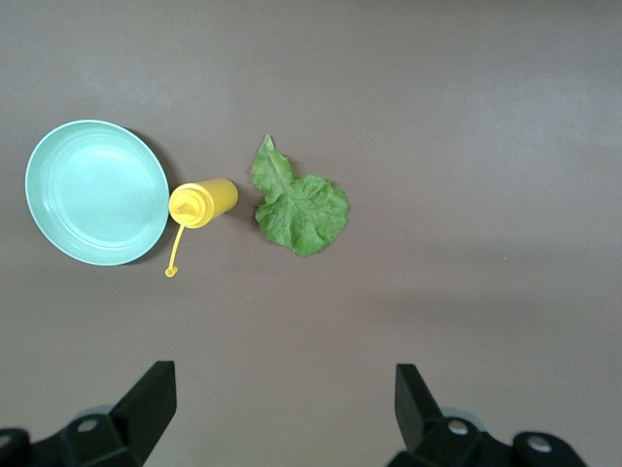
Prompt: In order to align with the yellow squeeze bottle at <195, 203>, should the arm translate left or right?
[1] right [2] left
Response: [2]

Prompt: Question for the scene: gripper goes 100 millimeters ahead in its facing direction — is the yellow squeeze bottle at <195, 203> still beyond it?
[1] No [2] Yes
Response: [2]

Prompt: Gripper-frame vertical error to the yellow squeeze bottle at <195, 203>?
[1] down: 66 millimeters [2] up: 66 millimeters
Response: [2]

